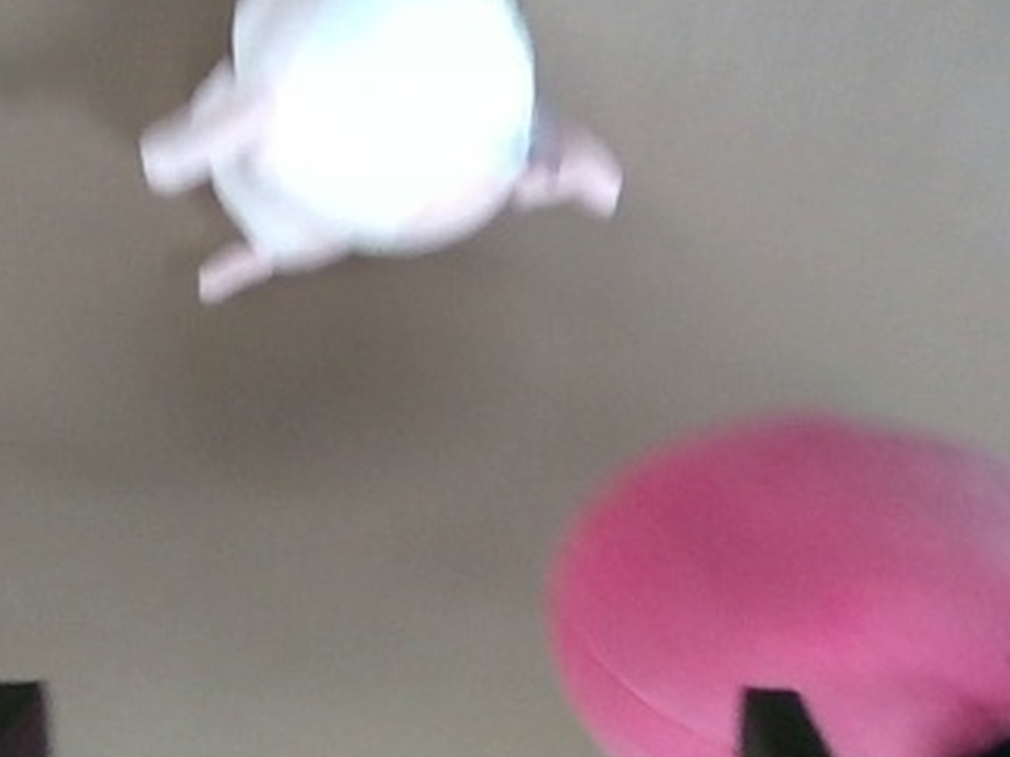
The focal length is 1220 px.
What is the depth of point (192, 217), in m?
0.53
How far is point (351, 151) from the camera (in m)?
0.38
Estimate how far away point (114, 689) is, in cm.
60.8
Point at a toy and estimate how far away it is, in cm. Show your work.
Pixel: (373, 120)
Edge pixels: (142, 143), (530, 56)
Size in pixels = √((530 − 142)² + (143 − 56)²) = 398 px
Physical size ≈ 12.7 cm
Depth = focal length × physical size / size in pixels = 1220 × 12.7 / 398 = 38.9 cm
